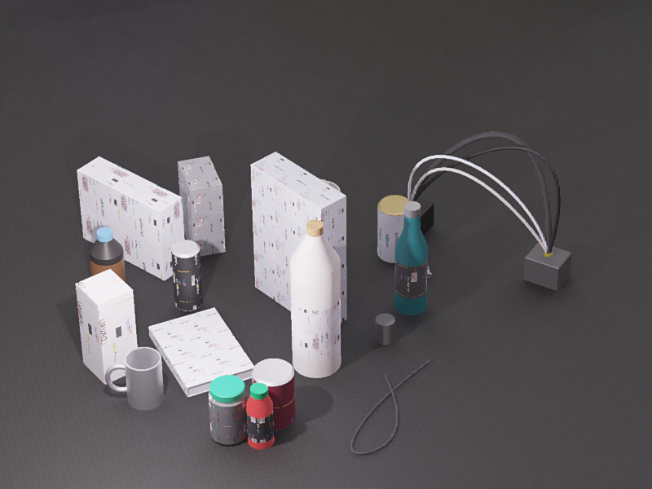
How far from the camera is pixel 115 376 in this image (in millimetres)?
3829

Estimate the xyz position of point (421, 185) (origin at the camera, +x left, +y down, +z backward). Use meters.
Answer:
(-0.185, -0.114, -4.107)

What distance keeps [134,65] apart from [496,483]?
5.023ft

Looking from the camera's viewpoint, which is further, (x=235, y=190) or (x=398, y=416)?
(x=235, y=190)

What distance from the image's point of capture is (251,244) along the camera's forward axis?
4.16 m

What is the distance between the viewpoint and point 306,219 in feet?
12.52

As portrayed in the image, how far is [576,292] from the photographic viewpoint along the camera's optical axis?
4.03 metres

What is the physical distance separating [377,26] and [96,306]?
136.1 cm

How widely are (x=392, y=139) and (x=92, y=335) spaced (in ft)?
3.11

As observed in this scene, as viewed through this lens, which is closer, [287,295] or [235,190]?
[287,295]

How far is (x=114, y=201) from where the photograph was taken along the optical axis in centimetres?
405.4

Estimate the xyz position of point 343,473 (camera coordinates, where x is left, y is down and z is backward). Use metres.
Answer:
(-0.030, 0.391, -3.633)

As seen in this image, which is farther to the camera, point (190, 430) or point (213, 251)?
point (213, 251)

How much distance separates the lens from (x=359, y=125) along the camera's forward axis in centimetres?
449.6

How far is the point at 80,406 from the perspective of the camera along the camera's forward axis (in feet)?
12.40

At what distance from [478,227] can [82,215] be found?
0.78 m

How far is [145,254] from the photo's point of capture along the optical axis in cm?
407.0

